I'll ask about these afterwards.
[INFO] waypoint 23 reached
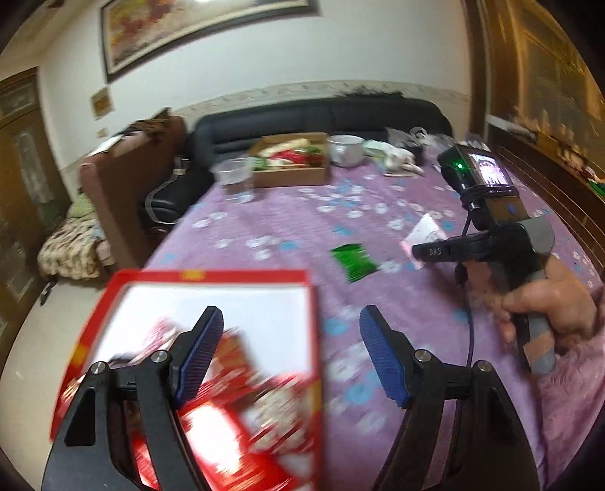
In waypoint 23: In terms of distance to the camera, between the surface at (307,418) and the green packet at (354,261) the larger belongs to the green packet at (354,261).
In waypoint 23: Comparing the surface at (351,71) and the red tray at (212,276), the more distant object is the surface at (351,71).
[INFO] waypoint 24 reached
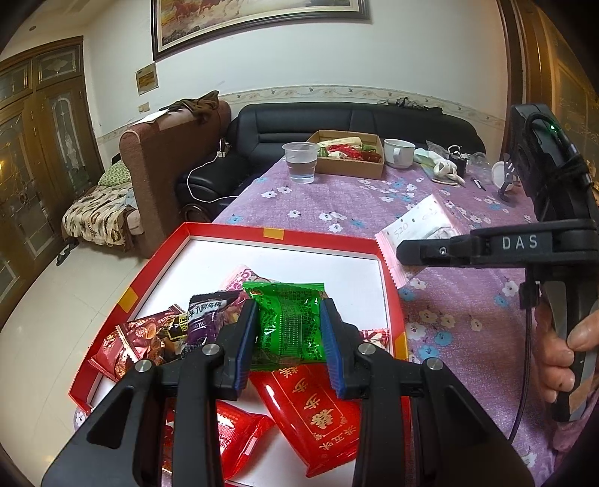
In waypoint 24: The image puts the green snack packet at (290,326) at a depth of 4.2 inches.
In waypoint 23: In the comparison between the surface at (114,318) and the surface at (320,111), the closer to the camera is the surface at (114,318).
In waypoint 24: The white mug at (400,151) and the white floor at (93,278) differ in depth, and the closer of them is the white mug.
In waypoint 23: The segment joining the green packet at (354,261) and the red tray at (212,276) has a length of 6.7 inches.
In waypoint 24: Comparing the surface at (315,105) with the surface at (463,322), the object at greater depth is the surface at (315,105).
